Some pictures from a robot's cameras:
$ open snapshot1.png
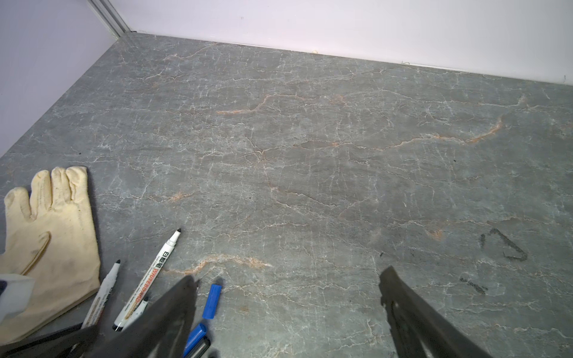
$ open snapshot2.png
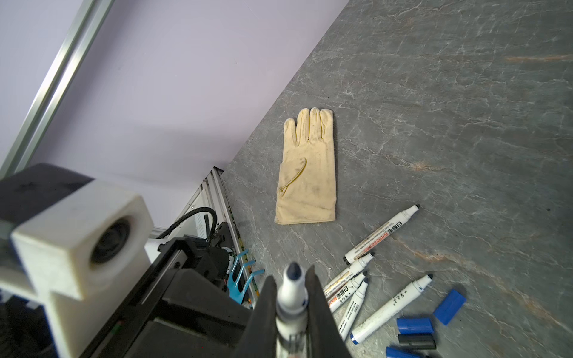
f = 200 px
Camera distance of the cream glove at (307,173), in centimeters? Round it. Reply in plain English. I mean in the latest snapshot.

Roughly 40 cm.

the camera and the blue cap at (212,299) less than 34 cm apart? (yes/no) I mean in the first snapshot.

yes

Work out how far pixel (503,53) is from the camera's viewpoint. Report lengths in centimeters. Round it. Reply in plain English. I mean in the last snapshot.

27 cm.

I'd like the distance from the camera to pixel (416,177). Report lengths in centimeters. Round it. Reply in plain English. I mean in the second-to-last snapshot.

I'd say 29 cm.

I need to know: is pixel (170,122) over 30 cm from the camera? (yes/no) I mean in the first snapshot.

yes

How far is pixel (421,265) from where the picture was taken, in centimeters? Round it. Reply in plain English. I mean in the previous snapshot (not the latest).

25 cm, roughly.

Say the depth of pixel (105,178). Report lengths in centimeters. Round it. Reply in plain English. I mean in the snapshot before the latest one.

Depth: 35 cm.

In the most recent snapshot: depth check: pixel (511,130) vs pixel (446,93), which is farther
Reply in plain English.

Pixel (446,93) lies farther out.

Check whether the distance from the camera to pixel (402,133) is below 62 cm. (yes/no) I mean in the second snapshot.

yes

